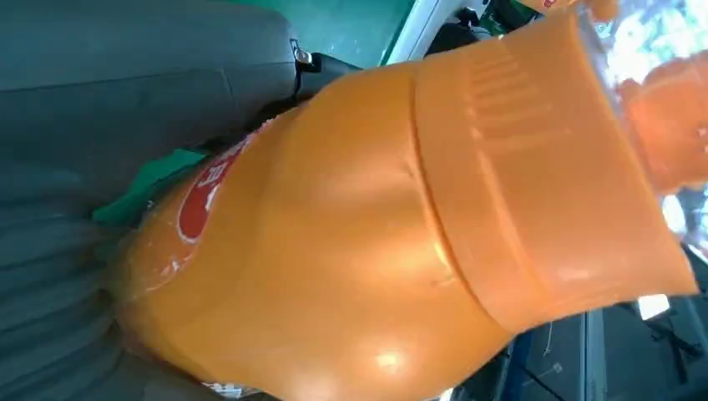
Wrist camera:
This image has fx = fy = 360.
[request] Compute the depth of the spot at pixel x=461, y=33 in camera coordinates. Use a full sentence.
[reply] In this image, the depth of the spot at pixel x=461, y=33 is roughly 83.1 centimetres.
